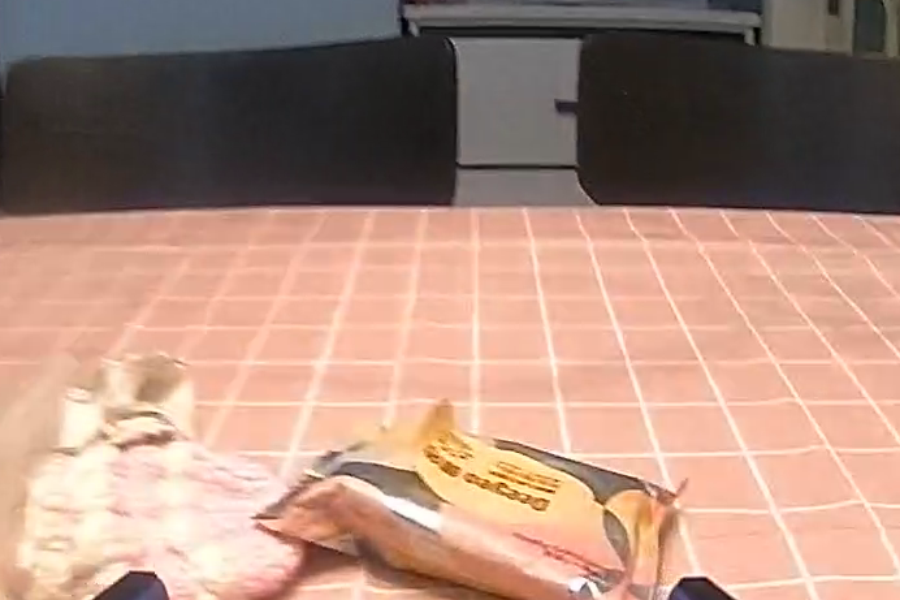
End to end, the foil snack packet @ (501, 517) spans about 119 mm.
From the lens, the foil snack packet @ (501, 517) is about 305 mm away.
